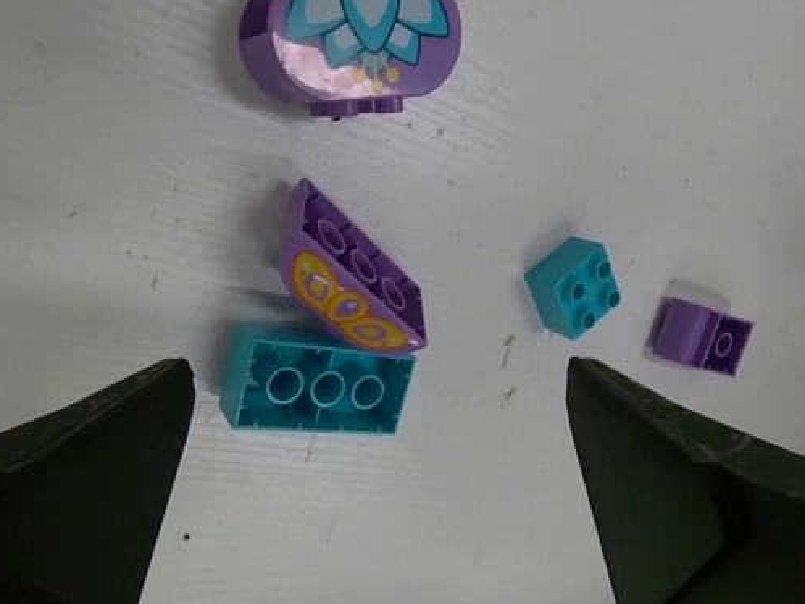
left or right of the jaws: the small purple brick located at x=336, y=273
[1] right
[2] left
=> 2
